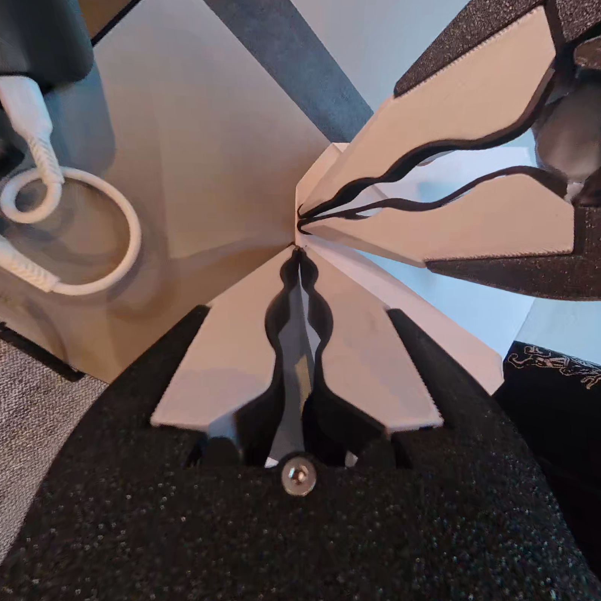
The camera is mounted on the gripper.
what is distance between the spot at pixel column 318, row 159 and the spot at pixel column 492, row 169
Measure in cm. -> About 13.0cm.
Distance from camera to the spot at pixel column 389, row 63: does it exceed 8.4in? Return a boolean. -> False
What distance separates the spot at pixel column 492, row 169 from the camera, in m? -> About 0.198m.
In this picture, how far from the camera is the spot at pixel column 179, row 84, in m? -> About 0.119m.
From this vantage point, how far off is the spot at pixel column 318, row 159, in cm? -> About 15.0cm.
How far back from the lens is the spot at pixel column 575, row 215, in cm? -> About 8.0cm.
